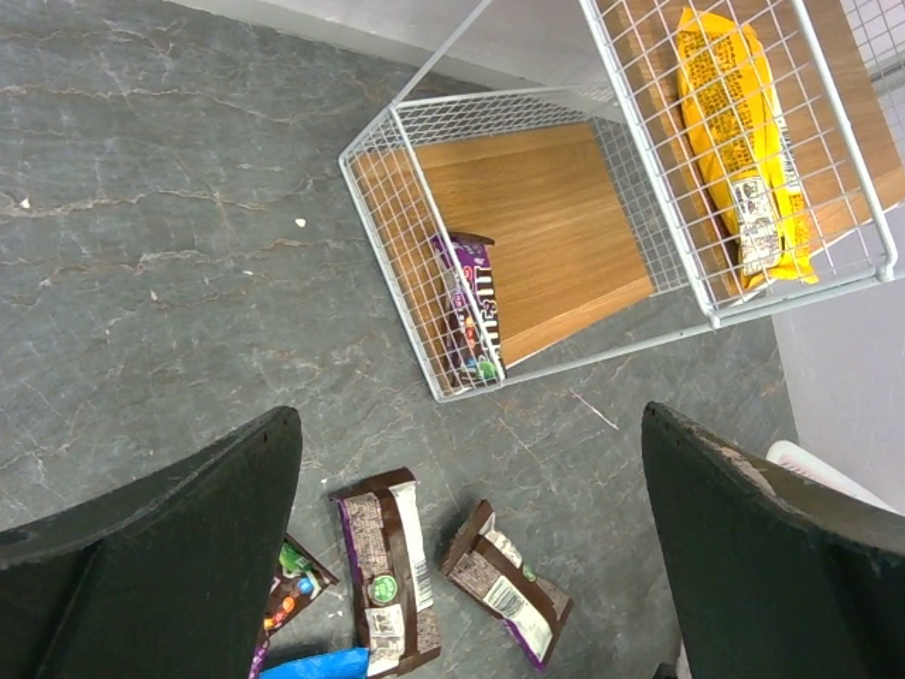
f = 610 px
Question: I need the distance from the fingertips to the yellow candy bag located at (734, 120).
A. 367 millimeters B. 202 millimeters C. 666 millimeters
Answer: B. 202 millimeters

